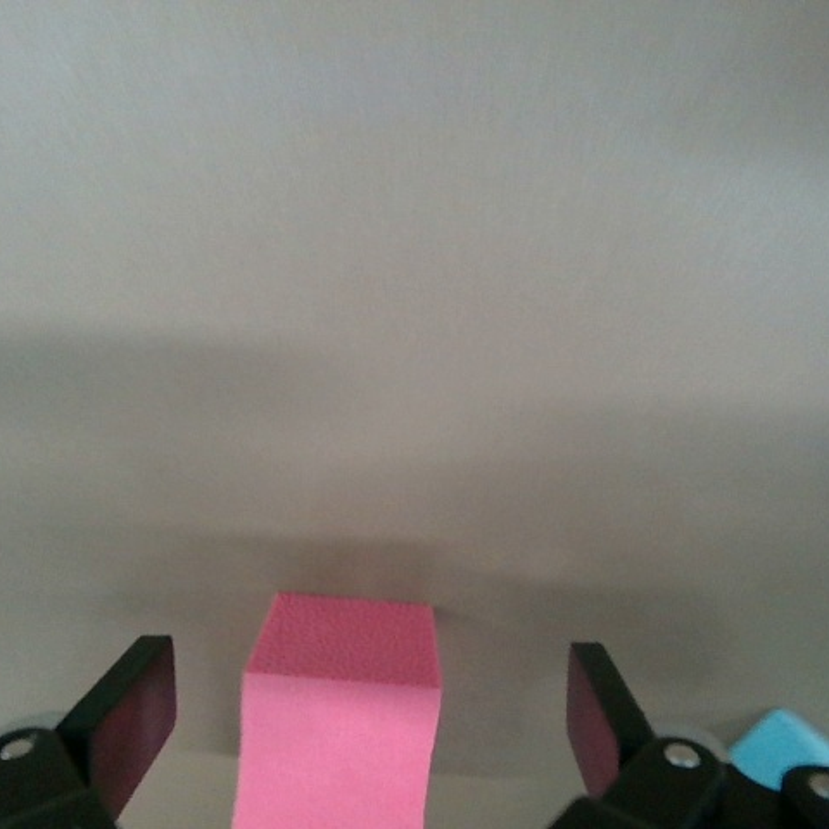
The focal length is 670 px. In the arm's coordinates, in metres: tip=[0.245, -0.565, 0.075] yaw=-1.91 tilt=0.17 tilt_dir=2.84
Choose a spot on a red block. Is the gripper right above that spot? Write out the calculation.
Red block: pixel (337, 708)
Spot straight below the gripper: (372, 675)
Gap right in the picture ~ -0.007 m
Gap up in the picture ~ -0.001 m
Picture right, in the arm's axes = (cos(yaw), sin(yaw)) = (cos(-1.91), sin(-1.91)) = (-0.333, -0.943)
Picture up, in the arm's axes = (-sin(yaw), cos(yaw)) = (0.943, -0.333)
Move = gap right * picture right + gap up * picture up = -0.007 * (-0.333, -0.943) + (-0.001) * (0.943, -0.333) = (0.001, 0.007) m
New position = tip + move = (0.245, -0.565) + (0.001, 0.007) = (0.246, -0.558) m
Length of the move = sqrt(0.001**2 + 0.007**2) = 0.007 m
Lined up (within 0.02 m)? 0.007 < 0.02, so yes
